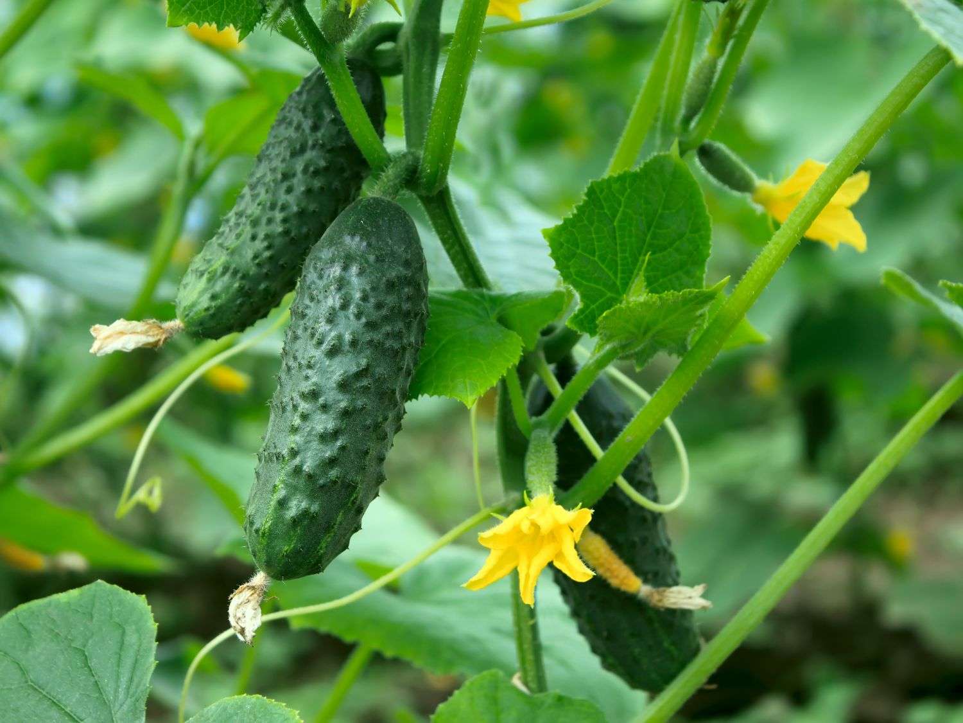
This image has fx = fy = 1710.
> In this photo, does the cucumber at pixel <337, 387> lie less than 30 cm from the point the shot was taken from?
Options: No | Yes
No
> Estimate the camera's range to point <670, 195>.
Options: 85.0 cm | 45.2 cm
45.2 cm
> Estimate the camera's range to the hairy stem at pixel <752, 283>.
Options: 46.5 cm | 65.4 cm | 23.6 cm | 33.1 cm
46.5 cm
